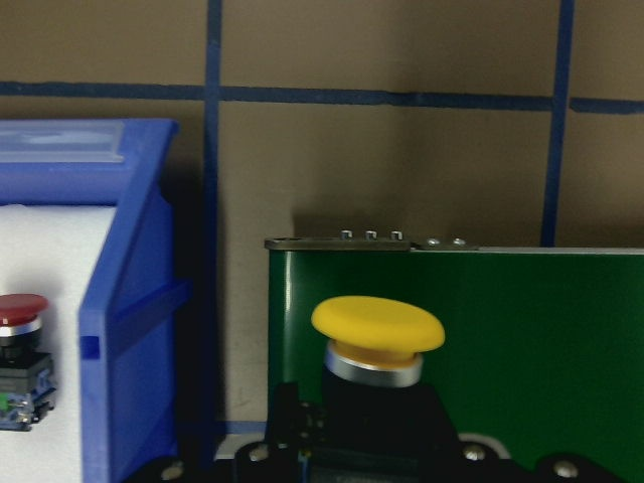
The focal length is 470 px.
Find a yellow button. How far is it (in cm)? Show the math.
Position in the image: (376, 331)
Edge pixels: (312, 320), (443, 342)
Size in the image = sqrt((443 - 312)^2 + (342 - 320)^2) = 133 px
Actual size ≈ 4.4 cm
Distance = focal length * actual size / size in the image = 470 * 4.4 / 133 = 15.5 cm
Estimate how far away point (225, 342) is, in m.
0.337
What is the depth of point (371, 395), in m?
0.140
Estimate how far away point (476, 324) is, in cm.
26.7
